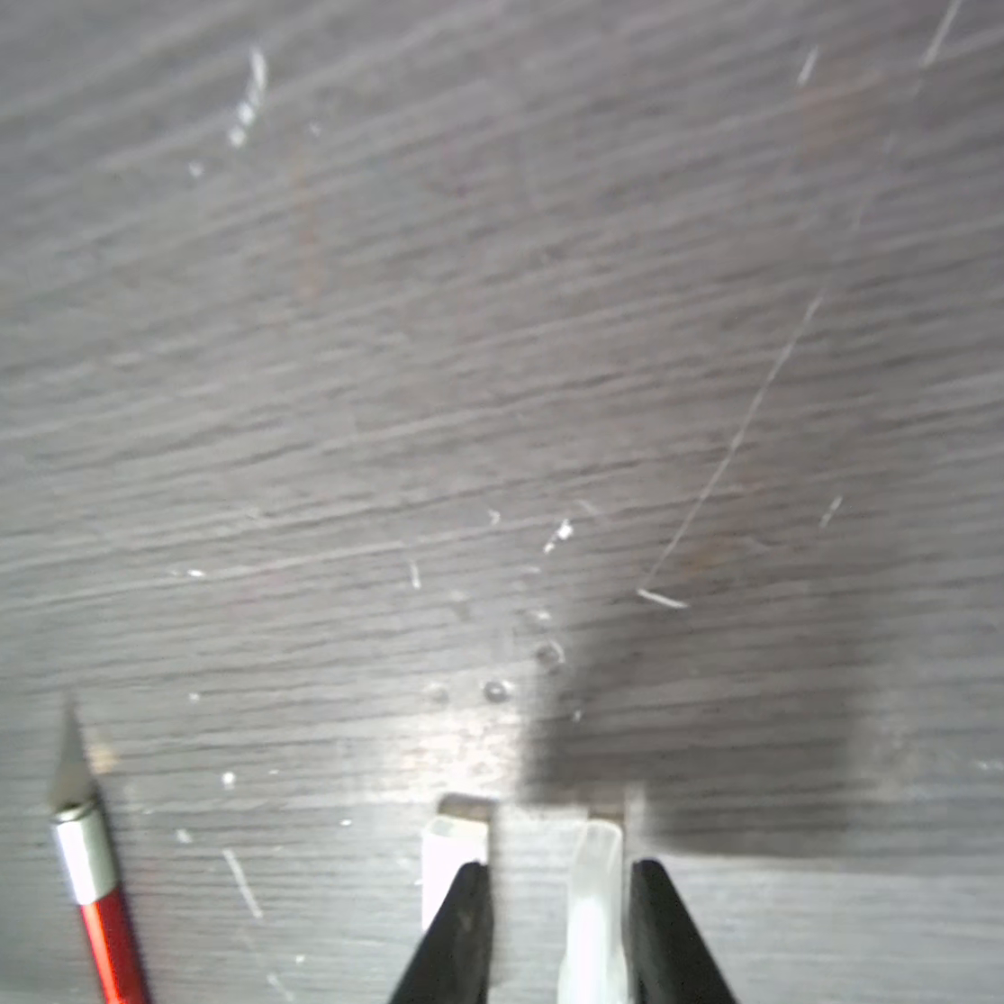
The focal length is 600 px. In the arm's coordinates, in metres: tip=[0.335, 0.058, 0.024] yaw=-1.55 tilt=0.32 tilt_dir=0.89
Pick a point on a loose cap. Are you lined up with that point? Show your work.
Loose cap: pixel (590, 935)
Going straight down, the gripper lands at: (594, 833)
Offset right in the picture ≈ 0.000 m
Offset up in the picture ≈ -0.019 m
Picture right, in the arm's axes = (cos(yaw), sin(yaw)) = (cos(-1.55), sin(-1.55)) = (0.021, -1.000)
Picture up, in the arm's axes = (-sin(yaw), cos(yaw)) = (1.000, 0.021)
Move = offset right × picture right + offset up × picture up = 0.000 × (0.021, -1.000) + (-0.019) × (1.000, 0.021) = (-0.019, 0.000) m
Goal = tip + move = (0.335, 0.058) + (-0.019, 0.000) = (0.316, 0.058) m
Distance to move = √((-0.019)² + 0.000²) = 0.019 m
Lined up (within 0.02 m)? 0.019 < 0.02, so yes
